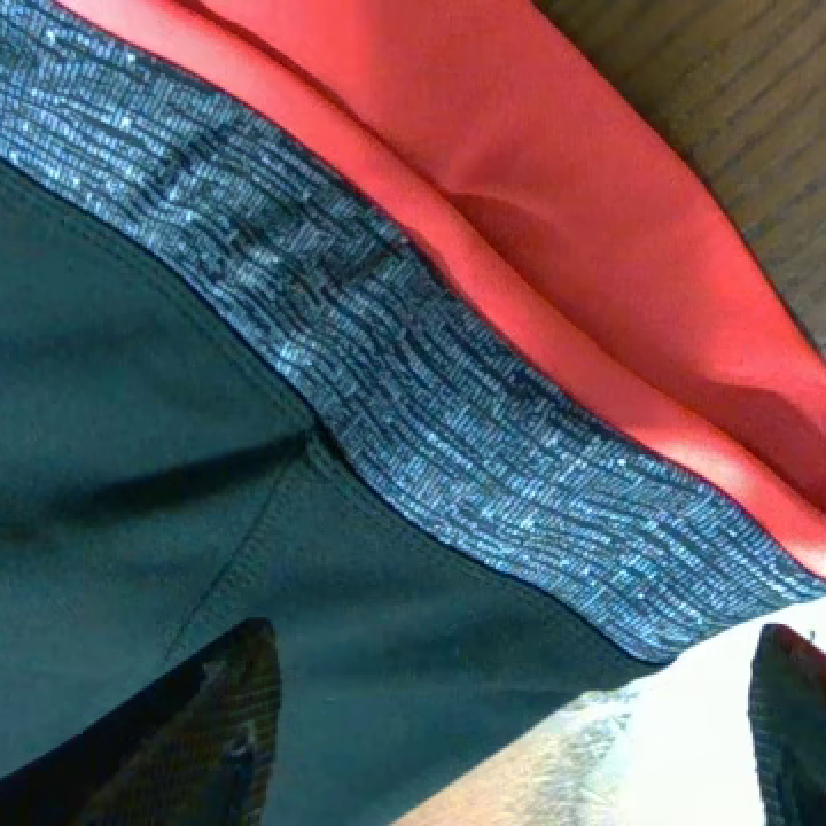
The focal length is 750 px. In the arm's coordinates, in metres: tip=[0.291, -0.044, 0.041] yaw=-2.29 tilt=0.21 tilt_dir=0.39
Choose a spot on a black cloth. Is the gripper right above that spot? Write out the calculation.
Black cloth: pixel (76, 494)
Spot straight below the gripper: (557, 540)
Error right in the picture ≈ -0.107 m
Error up in the picture ≈ -0.006 m (measured parallel to the ground, though from here the point appears above the landing spot)
Picture right, in the arm's axes = (cos(yaw), sin(yaw)) = (cos(-2.29), sin(-2.29)) = (-0.659, -0.752)
Picture up, in the arm's axes = (-sin(yaw), cos(yaw)) = (0.752, -0.659)
Move = error right × picture right + error up × picture up = -0.107 × (-0.659, -0.752) + (-0.006) × (0.752, -0.659) = (0.066, 0.084) m
Target = tip + move = (0.291, -0.044) + (0.066, 0.084) = (0.357, 0.040) m
Distance to move = √(0.066² + 0.084²) = 0.107 m
Lined up (within 0.02 m)? 0.107 ≥ 0.02, so no
